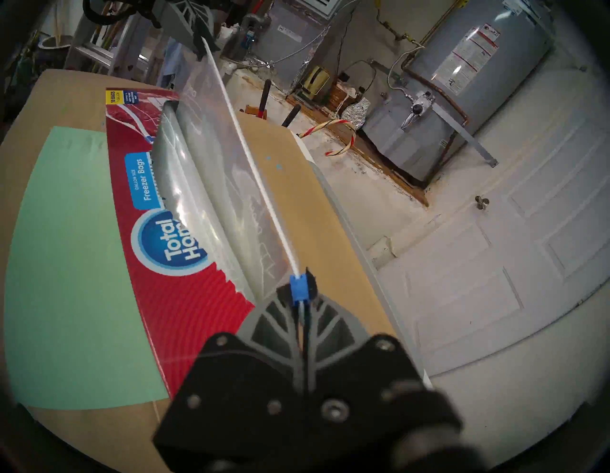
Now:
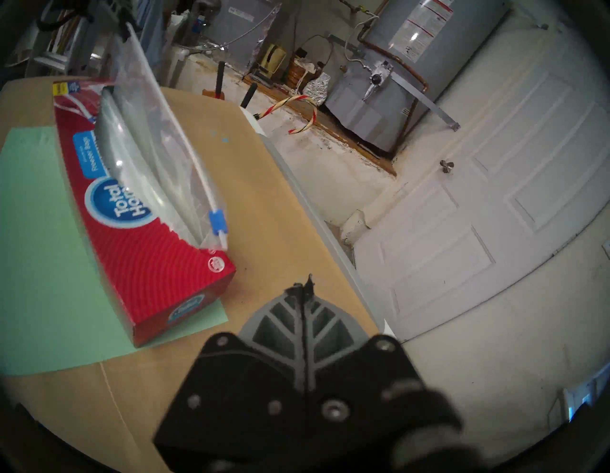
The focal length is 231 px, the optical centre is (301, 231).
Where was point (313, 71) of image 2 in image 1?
[354, 95]
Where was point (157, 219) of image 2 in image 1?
moved
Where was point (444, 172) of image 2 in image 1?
[479, 208]
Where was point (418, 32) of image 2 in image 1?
[462, 65]
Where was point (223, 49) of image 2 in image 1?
[269, 67]
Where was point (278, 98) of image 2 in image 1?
[318, 120]
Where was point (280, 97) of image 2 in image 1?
[320, 119]
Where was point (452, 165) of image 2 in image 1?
[487, 202]
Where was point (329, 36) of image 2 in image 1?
[372, 62]
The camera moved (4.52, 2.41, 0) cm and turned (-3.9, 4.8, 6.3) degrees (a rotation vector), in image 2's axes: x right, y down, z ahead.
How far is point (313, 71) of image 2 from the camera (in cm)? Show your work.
Same point in image 1: (354, 95)
Lens distortion: too large to triangulate
Depth by eye: about 139.1 cm
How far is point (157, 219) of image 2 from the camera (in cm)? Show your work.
Same point in image 1: it moved, so can't triangulate
Depth by eye: about 16.4 cm
